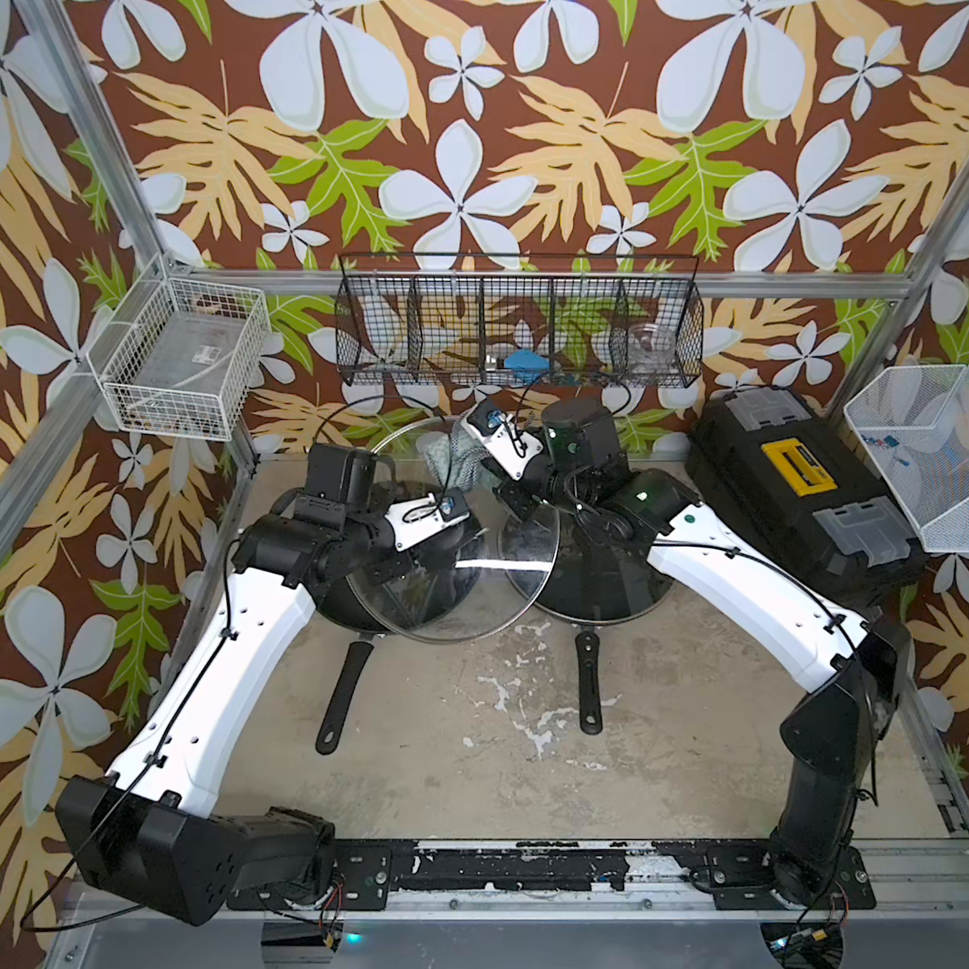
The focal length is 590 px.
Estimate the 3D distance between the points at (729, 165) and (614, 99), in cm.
19.0
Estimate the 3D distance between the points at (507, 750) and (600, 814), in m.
0.152
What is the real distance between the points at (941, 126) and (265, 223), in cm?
95.7
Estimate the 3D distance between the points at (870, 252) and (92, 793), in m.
1.174
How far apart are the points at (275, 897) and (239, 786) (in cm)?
15.6
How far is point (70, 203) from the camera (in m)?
0.755
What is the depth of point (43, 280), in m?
0.708
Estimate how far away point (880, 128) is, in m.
0.800
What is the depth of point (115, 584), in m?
0.842
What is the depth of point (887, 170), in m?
0.836
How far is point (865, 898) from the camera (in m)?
0.739
